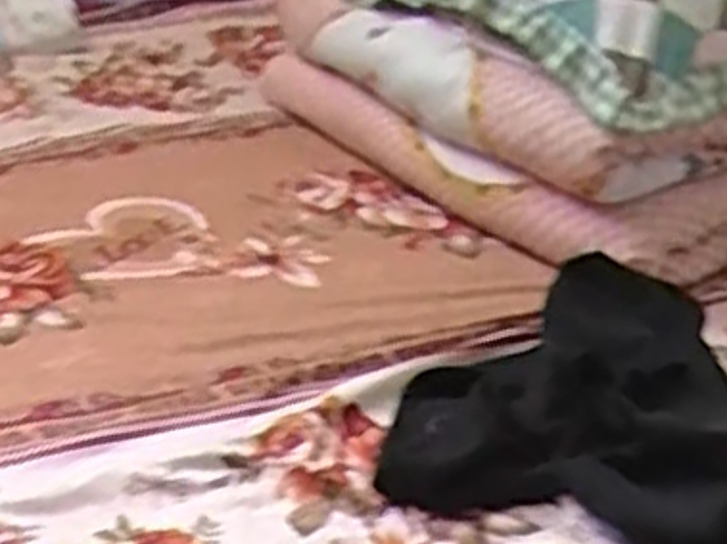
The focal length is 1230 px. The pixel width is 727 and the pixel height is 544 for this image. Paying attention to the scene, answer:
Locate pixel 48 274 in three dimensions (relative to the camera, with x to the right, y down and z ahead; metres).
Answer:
(-0.399, 0.003, 1.545)

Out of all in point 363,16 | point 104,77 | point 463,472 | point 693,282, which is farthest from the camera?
point 104,77

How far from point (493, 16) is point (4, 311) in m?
0.738

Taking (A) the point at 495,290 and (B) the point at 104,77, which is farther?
(B) the point at 104,77

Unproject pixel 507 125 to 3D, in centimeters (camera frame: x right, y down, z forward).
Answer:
(18.3, -18.7, 160.8)

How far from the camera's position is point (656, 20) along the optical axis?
4.856 feet

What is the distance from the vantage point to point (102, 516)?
109.1cm

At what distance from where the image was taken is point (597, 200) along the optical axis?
1.508 m

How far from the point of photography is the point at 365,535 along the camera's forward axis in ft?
3.569

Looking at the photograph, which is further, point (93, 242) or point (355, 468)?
point (93, 242)

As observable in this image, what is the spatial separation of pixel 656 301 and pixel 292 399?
388mm

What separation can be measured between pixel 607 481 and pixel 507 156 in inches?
22.87

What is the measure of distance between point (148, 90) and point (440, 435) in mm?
1243

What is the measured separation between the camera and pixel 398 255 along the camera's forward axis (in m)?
1.632

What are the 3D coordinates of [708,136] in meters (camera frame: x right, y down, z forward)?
(0.416, -0.162, 1.541)

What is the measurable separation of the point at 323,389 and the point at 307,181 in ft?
1.929

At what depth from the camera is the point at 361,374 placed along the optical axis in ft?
4.349

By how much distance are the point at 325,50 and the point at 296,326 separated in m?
0.692

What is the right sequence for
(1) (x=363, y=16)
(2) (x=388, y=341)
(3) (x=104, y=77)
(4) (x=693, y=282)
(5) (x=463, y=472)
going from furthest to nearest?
(3) (x=104, y=77)
(1) (x=363, y=16)
(4) (x=693, y=282)
(2) (x=388, y=341)
(5) (x=463, y=472)

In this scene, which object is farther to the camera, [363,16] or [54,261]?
[363,16]

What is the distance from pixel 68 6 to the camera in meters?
2.440

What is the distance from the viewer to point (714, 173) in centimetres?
158.2

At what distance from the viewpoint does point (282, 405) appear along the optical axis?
49.35 inches
